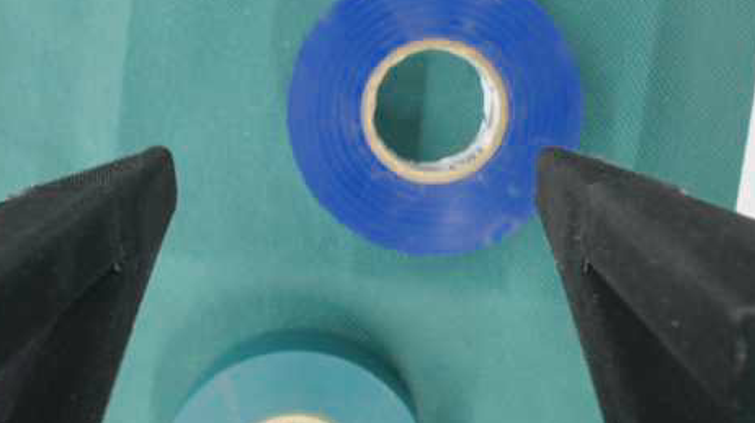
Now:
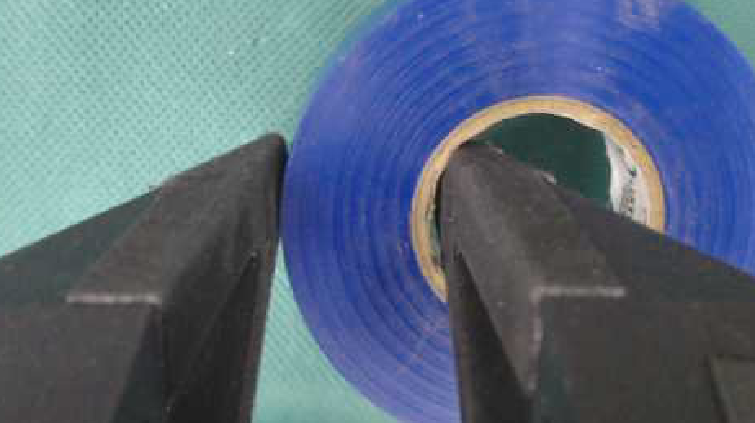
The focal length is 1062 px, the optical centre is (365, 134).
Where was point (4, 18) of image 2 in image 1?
[146, 16]
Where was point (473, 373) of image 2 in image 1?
on the gripper
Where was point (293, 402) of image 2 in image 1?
[316, 274]
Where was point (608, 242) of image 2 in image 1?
on the gripper
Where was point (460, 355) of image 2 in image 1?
moved
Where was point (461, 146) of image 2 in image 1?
moved
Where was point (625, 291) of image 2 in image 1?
on the gripper
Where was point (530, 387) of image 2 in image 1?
on the gripper
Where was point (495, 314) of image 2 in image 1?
on the gripper
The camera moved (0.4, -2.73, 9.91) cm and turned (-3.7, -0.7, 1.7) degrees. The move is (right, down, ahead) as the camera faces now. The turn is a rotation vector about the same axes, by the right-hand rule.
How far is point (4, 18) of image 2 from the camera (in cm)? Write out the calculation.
In image 1: (146, 16)
Lens distortion: small
Corrected for the turn = (146, 16) rotated by (3.7, 0.7, -1.7) degrees = (153, -47)
Parallax in x = 153 - 4 = 149 px
Pixels from centre = 153 - 365 = -212 px
Depth = (focal length * move right - pixels from centre * move ahead) / parallax = (1062 * 0.4 - (-212) * 9.91) / 149 = (424.8 - (-2100.92)) / 149 = 2525.72 / 149 = 17.0 cm
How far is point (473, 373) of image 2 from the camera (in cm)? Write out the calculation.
In image 1: it moves with the camera, so can't triangulate
Estimated depth ~ 12.8 cm
